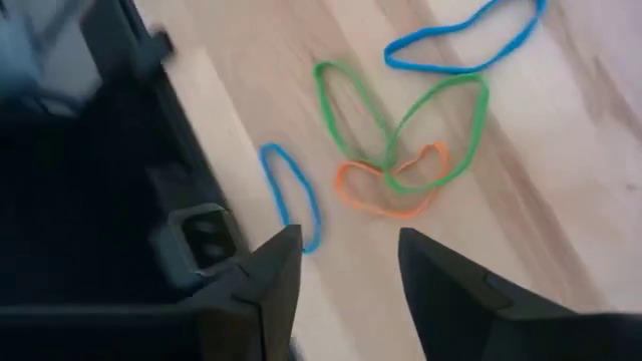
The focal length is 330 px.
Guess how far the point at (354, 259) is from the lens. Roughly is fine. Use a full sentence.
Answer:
Looking through the camera, the point at (354, 259) is about 21 centimeters away.
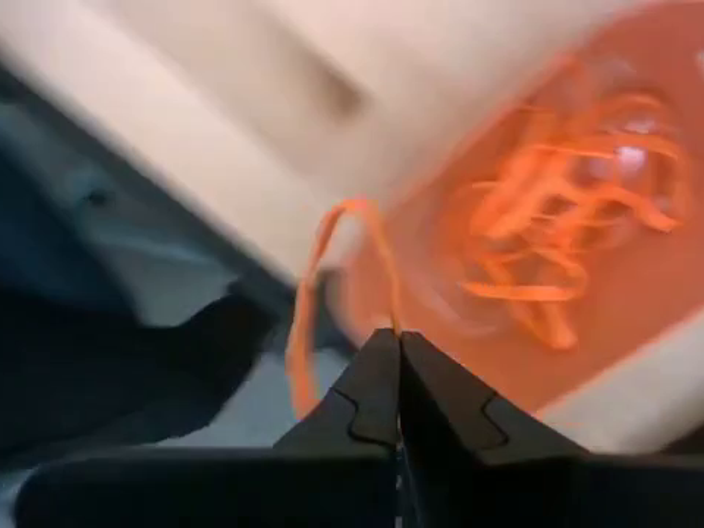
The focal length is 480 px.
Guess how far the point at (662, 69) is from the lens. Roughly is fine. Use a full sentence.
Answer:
Looking through the camera, the point at (662, 69) is about 18 centimeters away.
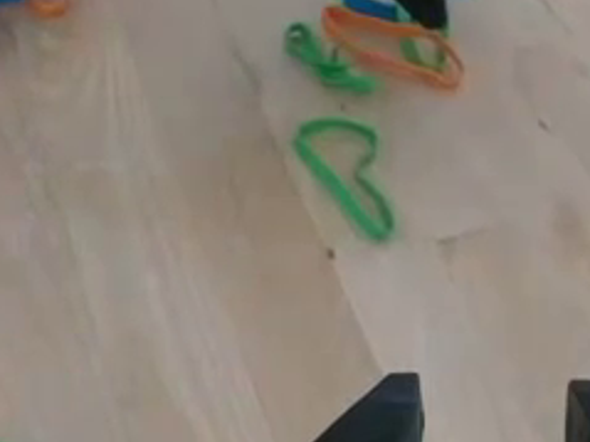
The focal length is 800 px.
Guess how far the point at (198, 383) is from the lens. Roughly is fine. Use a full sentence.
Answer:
Looking through the camera, the point at (198, 383) is about 29 centimeters away.
